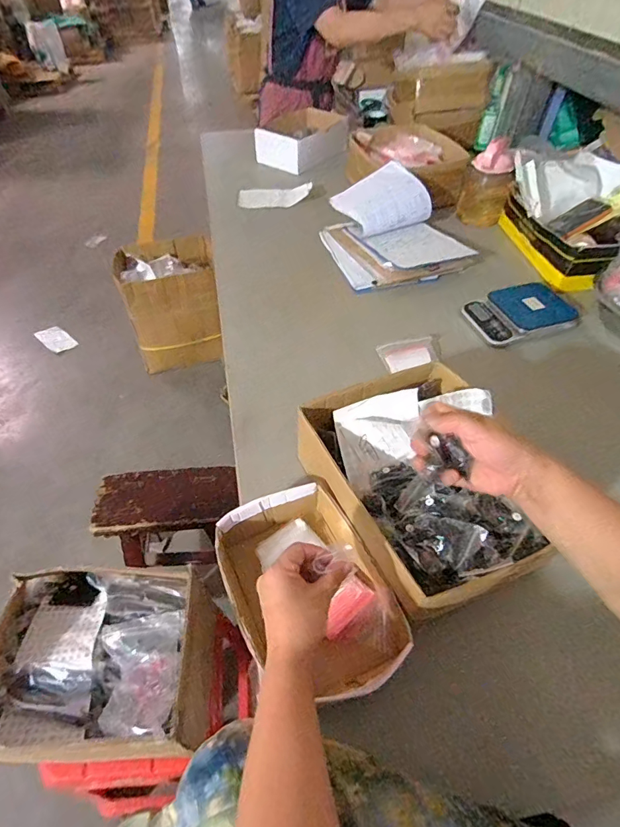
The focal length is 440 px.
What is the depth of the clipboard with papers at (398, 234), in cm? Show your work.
Edges: (368, 175), (438, 278)
Physical span ~ 31.3 cm
Apparent span = sqrt((438 - 368)**2 + (278 - 175)**2) = 125 px
Distance from the camera = focal length * physical span / apparent span = 440 * 31.3 / 125 = 110.2 cm
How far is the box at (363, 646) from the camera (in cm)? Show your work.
Edges: (273, 494), (352, 699)
Physical span ~ 27.9 cm
Apparent span = sqrt((352 - 273)**2 + (699 - 494)**2) = 220 px
Distance from the camera = focal length * physical span / apparent span = 440 * 27.9 / 220 = 55.8 cm
